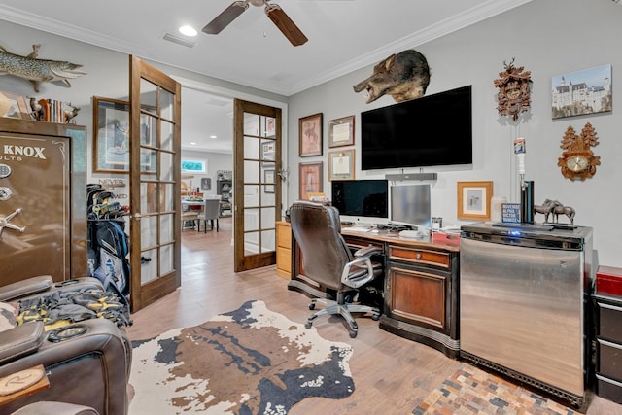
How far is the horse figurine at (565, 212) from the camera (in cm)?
195.9
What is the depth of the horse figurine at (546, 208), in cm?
201.2
